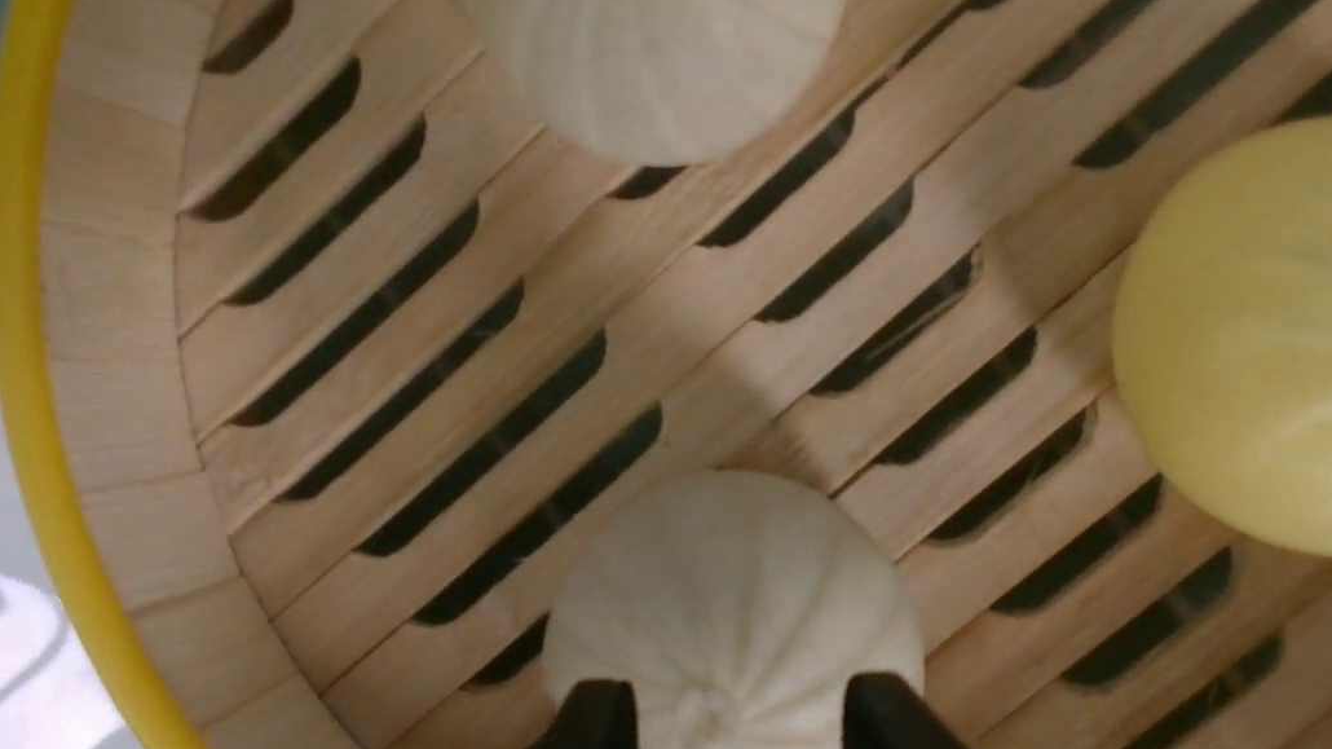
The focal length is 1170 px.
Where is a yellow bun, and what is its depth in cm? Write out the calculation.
Location: (1301, 307)
Edge pixels: (1300, 123), (1300, 550)
Span in pixels = 550 - 123 = 427 px
Real span: about 5.2 cm
Distance = focal length * real span / span in pixels = 1170 * 5.2 / 427 = 14.2 cm
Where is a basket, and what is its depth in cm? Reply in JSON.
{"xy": [387, 329], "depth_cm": 18.4}
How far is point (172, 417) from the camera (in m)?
0.179
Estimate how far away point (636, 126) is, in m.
0.148
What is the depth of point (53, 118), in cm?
15.1
